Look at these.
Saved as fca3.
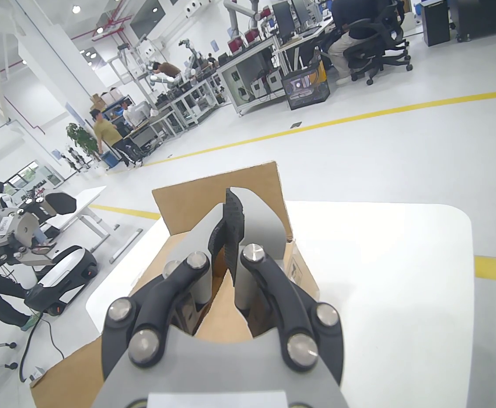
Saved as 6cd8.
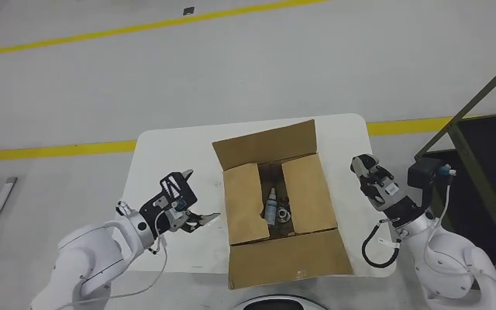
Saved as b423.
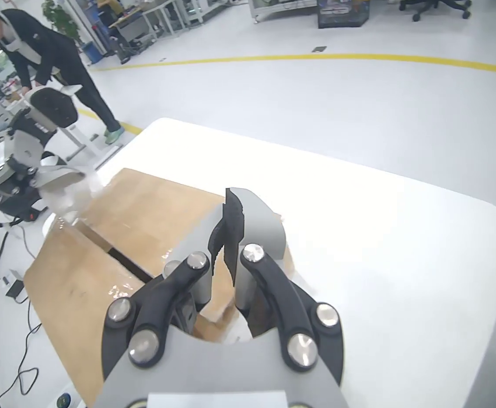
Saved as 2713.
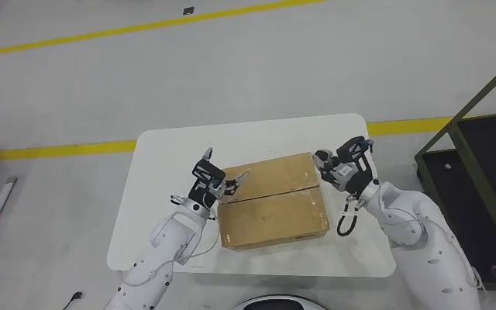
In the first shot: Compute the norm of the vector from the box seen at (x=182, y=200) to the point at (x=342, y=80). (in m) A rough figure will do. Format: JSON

{"answer_m": 3.3}

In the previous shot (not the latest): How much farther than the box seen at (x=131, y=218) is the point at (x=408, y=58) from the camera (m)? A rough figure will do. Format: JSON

{"answer_m": 1.3}

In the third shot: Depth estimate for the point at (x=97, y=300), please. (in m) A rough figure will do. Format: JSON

{"answer_m": 0.2}

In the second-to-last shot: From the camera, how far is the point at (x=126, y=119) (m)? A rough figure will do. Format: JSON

{"answer_m": 2.3}

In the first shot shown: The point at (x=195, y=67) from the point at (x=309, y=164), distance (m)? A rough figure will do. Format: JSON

{"answer_m": 4.3}

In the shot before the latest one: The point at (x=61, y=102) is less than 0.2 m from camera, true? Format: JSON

{"answer": false}

